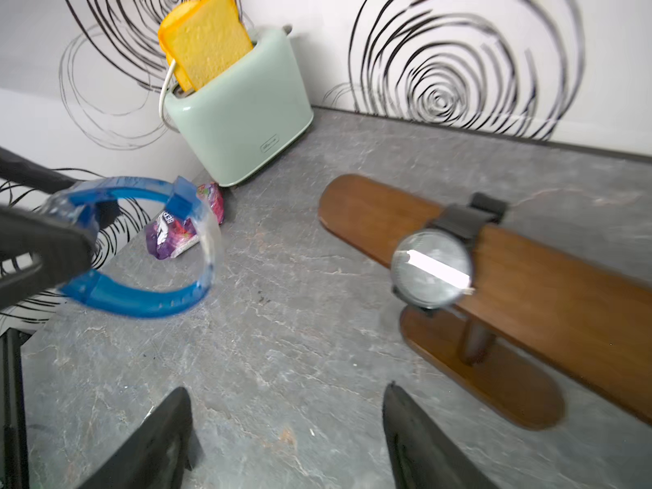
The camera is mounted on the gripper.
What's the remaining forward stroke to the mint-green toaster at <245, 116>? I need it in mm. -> About 419 millimetres
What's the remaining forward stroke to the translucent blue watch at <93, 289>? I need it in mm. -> About 43 millimetres
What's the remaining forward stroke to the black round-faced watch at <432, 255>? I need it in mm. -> About 68 millimetres
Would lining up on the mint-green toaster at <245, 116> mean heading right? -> No
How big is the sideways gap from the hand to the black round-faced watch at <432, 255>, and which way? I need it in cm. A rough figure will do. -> 8 centimetres to the right
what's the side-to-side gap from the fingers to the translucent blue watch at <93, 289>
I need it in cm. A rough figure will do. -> 9 centimetres to the left
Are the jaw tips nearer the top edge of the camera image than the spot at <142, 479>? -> Yes
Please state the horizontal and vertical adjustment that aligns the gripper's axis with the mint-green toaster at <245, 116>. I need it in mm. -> 72 millimetres to the left, 61 millimetres up
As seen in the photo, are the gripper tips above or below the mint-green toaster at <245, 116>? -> Below
